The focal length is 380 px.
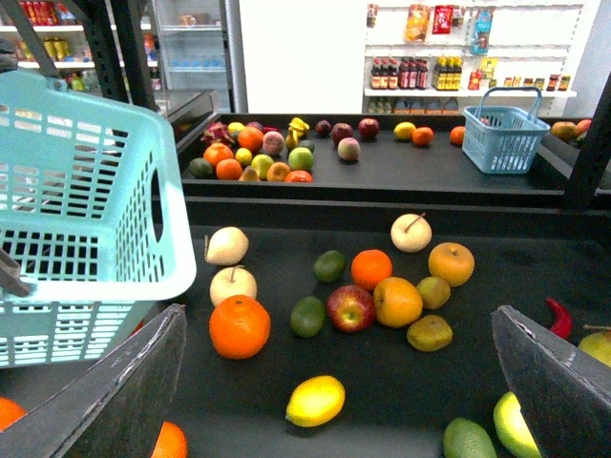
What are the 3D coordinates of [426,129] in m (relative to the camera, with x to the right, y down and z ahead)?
(0.450, -0.390, 1.416)

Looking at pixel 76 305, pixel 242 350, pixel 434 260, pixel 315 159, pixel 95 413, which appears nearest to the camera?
pixel 95 413

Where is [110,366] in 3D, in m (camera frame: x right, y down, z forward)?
(-0.039, 0.027, 0.075)

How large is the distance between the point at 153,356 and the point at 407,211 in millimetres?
865

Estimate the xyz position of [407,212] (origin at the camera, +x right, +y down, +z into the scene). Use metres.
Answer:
(0.239, -0.050, 0.899)

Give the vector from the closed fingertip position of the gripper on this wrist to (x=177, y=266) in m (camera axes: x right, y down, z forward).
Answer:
(-0.126, 0.008, 0.247)

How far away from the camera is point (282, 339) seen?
65.2 cm

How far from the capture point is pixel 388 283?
26.49 inches

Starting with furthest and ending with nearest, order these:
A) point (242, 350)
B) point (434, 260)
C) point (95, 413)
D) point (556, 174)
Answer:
1. point (556, 174)
2. point (434, 260)
3. point (242, 350)
4. point (95, 413)

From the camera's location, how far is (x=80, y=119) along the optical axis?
458 mm

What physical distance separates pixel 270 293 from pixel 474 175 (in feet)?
2.65

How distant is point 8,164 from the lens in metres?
0.46

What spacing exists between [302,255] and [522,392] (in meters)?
0.78

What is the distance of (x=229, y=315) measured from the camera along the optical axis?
0.59 m

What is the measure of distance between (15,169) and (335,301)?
497 millimetres

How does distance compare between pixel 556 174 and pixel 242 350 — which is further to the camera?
pixel 556 174

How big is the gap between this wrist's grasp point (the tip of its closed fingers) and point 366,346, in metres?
0.56

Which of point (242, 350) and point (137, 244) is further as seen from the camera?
point (242, 350)

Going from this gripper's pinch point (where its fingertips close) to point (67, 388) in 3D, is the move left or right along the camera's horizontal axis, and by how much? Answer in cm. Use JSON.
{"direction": "left", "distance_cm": 5.1}

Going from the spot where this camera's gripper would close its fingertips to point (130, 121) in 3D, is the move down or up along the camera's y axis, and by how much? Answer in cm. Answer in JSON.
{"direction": "up", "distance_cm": 16.2}

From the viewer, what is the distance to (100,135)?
47.8 centimetres

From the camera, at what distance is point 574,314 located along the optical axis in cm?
68.5

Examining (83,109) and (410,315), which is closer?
(83,109)

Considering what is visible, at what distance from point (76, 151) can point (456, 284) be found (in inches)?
26.59

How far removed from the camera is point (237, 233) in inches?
32.94

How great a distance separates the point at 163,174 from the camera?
1.340 feet
